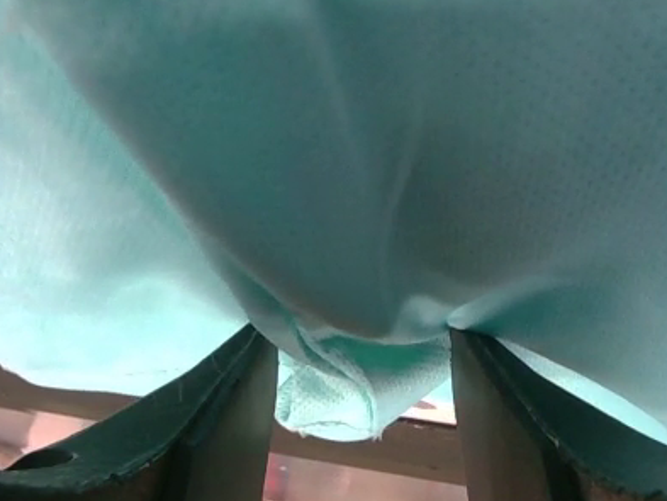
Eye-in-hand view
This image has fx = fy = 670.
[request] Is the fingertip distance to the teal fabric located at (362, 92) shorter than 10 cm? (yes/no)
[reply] yes
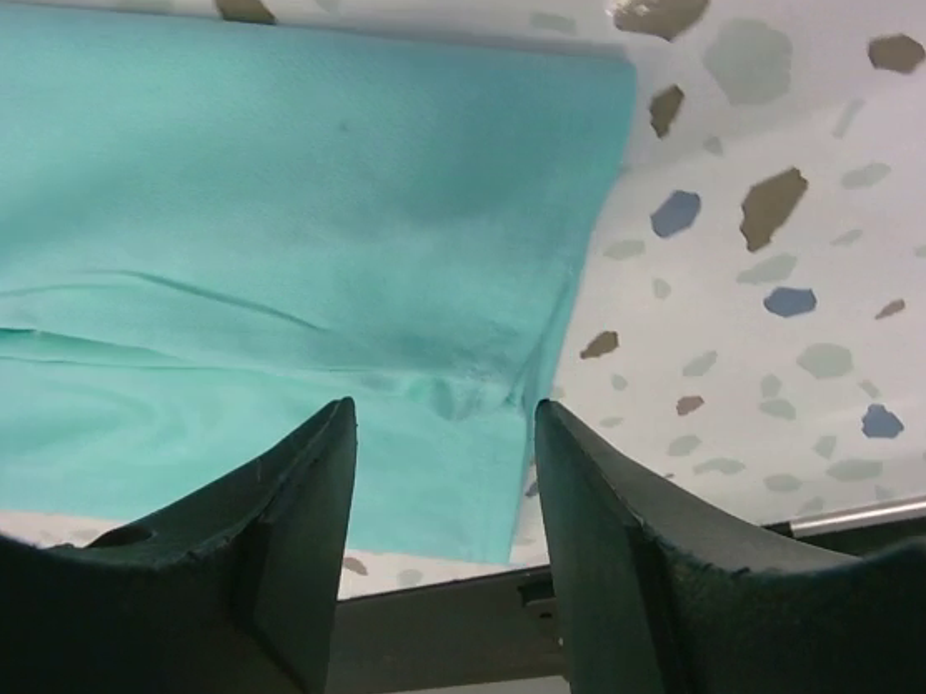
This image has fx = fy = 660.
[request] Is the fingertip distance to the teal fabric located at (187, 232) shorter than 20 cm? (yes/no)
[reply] yes
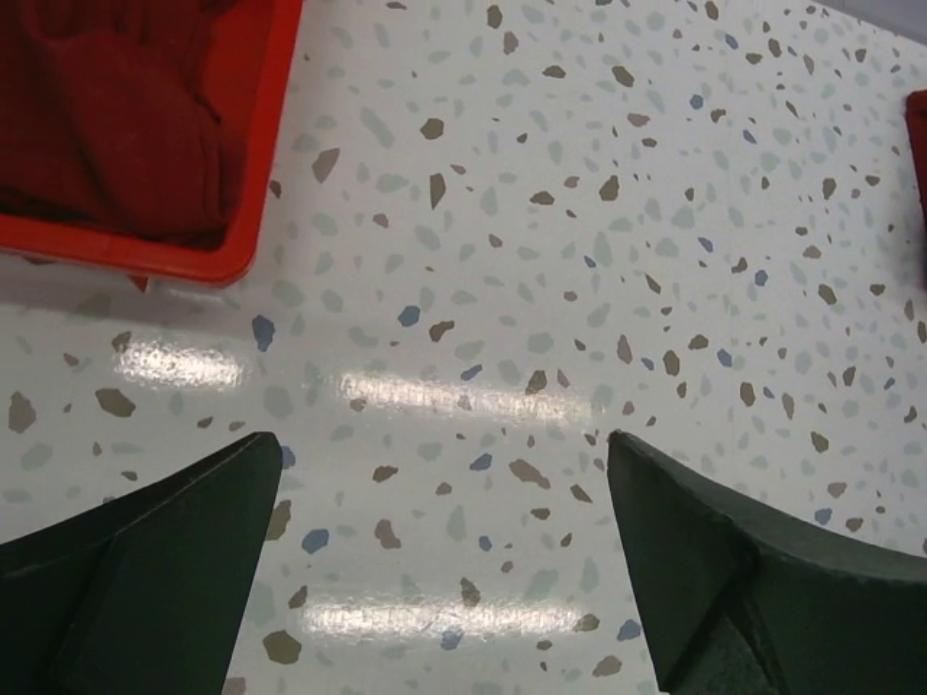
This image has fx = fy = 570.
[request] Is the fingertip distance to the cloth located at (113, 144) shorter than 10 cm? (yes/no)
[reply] no
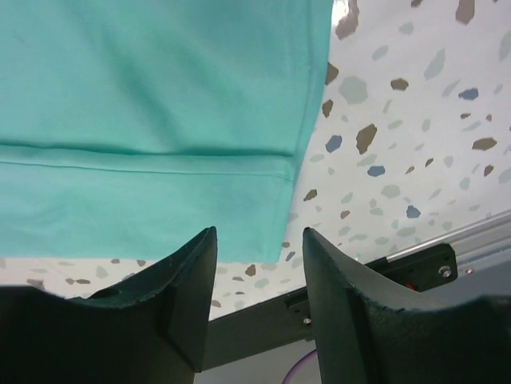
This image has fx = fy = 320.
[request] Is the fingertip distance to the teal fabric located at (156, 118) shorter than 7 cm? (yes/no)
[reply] no
